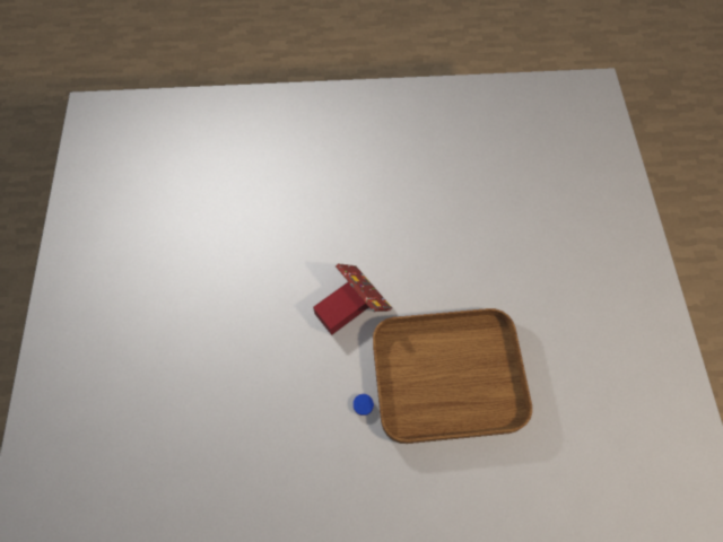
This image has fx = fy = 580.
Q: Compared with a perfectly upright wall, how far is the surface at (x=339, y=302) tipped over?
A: About 90°
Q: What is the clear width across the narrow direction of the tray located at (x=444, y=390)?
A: About 23cm
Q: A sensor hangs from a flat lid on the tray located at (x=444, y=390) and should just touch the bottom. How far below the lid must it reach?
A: About 3cm
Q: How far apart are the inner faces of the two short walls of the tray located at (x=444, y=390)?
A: About 27cm
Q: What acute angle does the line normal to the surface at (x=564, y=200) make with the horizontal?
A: About 90°
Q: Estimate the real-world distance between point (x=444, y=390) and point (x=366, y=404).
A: About 15cm
